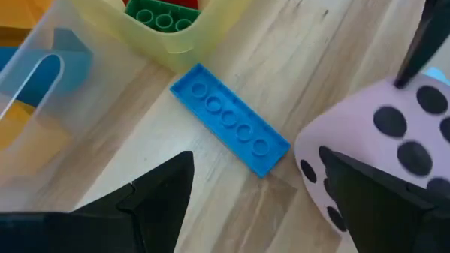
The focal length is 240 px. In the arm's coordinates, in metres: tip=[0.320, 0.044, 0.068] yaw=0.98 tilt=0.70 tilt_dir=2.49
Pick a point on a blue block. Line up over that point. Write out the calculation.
Blue block: pixel (259, 146)
Going straight down, the gripper lands at: (250, 181)
Offset right in the picture ≈ 0.006 m
Offset up in the picture ≈ 0.025 m
Picture right, in the arm's axes = (cos(yaw), sin(yaw)) = (cos(0.98), sin(0.98)) = (0.557, 0.830)
Picture up, in the arm's axes = (-sin(yaw), cos(yaw)) = (-0.830, 0.557)
Move = offset right × picture right + offset up × picture up = 0.006 × (0.557, 0.830) + 0.025 × (-0.830, 0.557) = (-0.017, 0.019) m
New position = tip + move = (0.320, 0.044) + (-0.017, 0.019) = (0.303, 0.063) m
Length of the move = √((-0.017)² + 0.019²) = 0.025 m
Lined up before the move (within 0.02 m)? 0.025 ≥ 0.02, so no
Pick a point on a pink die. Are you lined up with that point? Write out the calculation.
Pink die: pixel (406, 130)
Going straight down, the gripper lands at: (250, 181)
Offset right in the picture ≈ 0.073 m
Offset up in the picture ≈ 0.017 m
Picture right, in the arm's axes = (cos(yaw), sin(yaw)) = (cos(0.98), sin(0.98)) = (0.557, 0.830)
Picture up, in the arm's axes = (-sin(yaw), cos(yaw)) = (-0.830, 0.557)
Move = offset right × picture right + offset up × picture up = 0.073 × (0.557, 0.830) + 0.017 × (-0.830, 0.557) = (0.027, 0.070) m
New position = tip + move = (0.320, 0.044) + (0.027, 0.070) = (0.347, 0.114) m
Length of the move = √(0.027² + 0.070²) = 0.075 m
Lined up (within 0.02 m)? 0.075 ≥ 0.02, so no
